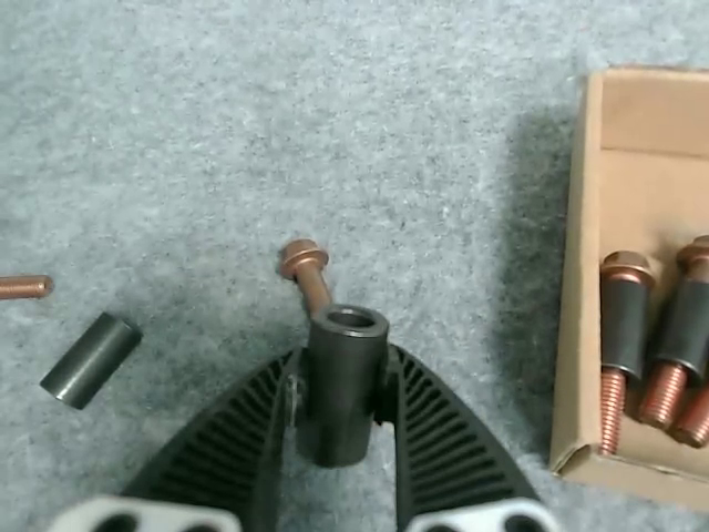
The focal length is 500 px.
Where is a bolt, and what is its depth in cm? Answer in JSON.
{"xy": [304, 259], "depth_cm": 19.8}
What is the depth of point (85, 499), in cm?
16.7
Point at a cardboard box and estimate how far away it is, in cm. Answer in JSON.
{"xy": [638, 193], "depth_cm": 21.1}
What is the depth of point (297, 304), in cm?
20.1
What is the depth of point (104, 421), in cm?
18.1
